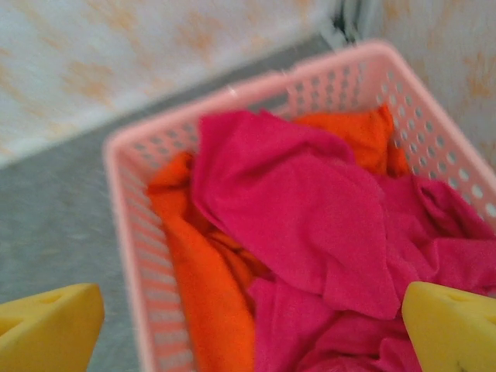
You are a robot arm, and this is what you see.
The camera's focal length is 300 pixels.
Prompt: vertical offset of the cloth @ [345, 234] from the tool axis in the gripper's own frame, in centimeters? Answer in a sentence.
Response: The gripper should go 3.5 cm down.

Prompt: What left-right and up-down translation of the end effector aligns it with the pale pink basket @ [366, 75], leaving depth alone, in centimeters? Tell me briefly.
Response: About 10.1 cm right and 4.2 cm up.

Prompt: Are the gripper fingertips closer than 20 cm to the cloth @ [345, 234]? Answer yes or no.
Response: yes

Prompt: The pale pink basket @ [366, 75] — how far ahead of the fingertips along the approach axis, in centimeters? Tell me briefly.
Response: Around 21.1 cm forward.

